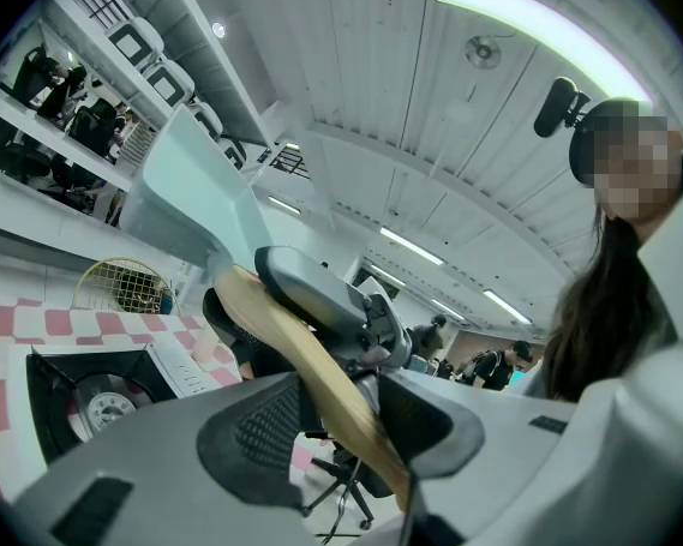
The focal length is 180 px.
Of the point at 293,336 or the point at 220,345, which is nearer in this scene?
the point at 293,336

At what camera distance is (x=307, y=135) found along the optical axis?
7.017ft

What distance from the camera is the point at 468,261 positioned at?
3022 millimetres

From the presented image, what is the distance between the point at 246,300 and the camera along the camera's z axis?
3.58 inches

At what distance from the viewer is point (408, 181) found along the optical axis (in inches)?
88.86

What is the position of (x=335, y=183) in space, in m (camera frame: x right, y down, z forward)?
(-0.115, -1.722, 3.283)

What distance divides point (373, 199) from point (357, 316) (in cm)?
335.6

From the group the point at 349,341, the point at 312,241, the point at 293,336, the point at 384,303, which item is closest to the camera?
the point at 293,336

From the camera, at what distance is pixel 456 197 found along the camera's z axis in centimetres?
176.3

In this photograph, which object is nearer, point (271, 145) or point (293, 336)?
point (293, 336)

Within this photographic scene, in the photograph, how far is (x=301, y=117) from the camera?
184.0 centimetres

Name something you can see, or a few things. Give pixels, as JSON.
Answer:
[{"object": "burner", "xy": [96, 402]}, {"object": "handle", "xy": [309, 351]}, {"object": "pan", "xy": [189, 207]}]

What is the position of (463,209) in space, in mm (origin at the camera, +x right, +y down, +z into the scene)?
(1612, -862, 2079)

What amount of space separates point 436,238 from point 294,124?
287.6 centimetres

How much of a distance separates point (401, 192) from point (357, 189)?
0.88 metres

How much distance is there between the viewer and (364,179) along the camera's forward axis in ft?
9.01

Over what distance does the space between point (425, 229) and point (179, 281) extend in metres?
3.48

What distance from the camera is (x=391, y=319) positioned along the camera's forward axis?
15.9 cm
